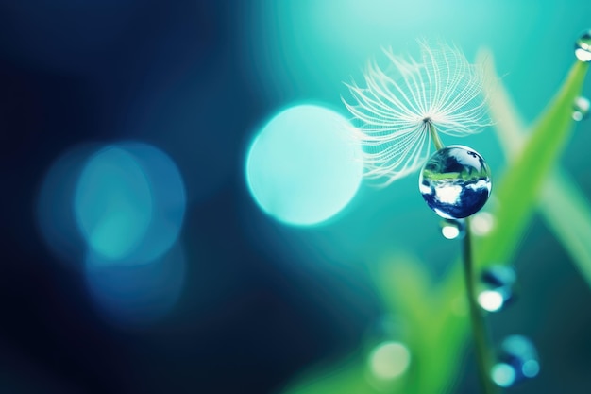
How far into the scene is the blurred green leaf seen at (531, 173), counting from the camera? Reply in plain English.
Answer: Approximately 0.054 metres.
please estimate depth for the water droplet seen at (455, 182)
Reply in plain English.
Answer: Maybe 0.039 metres.
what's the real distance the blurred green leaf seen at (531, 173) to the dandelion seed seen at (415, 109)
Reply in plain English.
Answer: Roughly 0.013 metres in a straight line.
